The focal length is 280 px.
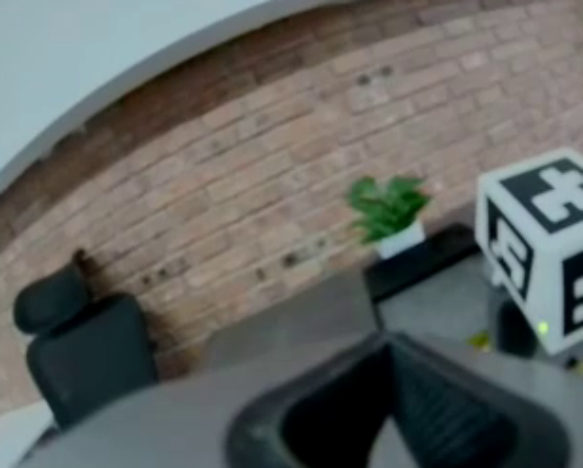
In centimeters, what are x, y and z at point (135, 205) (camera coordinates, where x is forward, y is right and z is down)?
(78.1, -42.5, -6.7)

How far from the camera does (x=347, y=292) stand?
2.043ft

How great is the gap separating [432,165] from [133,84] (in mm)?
802

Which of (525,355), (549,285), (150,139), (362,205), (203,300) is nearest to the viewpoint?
(549,285)

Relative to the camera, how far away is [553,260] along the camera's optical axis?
0.269 feet

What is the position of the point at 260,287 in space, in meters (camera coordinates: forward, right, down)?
(0.798, -0.085, 0.142)

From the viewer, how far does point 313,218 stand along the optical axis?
746 mm

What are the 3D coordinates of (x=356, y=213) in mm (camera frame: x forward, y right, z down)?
(734, 168, -53)

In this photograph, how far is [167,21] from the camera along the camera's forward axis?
0.541 metres

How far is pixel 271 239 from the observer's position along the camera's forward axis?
2.515ft

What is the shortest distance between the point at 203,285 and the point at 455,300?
66.7cm

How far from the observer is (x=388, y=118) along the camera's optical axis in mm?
672

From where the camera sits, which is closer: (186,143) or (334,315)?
(334,315)

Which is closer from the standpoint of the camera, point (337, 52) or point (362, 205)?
point (362, 205)

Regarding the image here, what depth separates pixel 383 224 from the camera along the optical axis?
19.72 inches

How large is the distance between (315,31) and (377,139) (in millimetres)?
333

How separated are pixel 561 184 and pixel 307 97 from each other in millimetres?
672

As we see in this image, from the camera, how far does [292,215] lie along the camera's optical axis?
74.8 cm

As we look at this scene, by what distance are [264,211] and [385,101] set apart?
427 millimetres

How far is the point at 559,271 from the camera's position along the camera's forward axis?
0.271 ft

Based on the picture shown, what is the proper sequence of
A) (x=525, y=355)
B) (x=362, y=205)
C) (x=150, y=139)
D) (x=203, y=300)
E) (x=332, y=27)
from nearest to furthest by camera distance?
1. (x=525, y=355)
2. (x=362, y=205)
3. (x=332, y=27)
4. (x=150, y=139)
5. (x=203, y=300)

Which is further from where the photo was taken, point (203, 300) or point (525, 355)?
point (203, 300)

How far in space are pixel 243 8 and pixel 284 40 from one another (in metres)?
0.160
